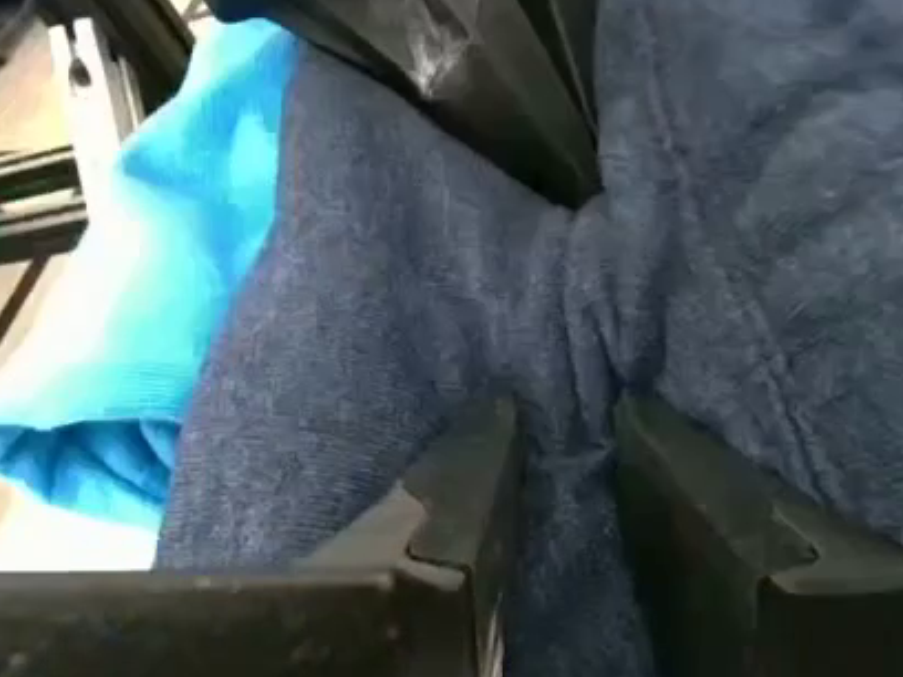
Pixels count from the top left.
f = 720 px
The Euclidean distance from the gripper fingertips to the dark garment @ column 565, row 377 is 0.01 m.
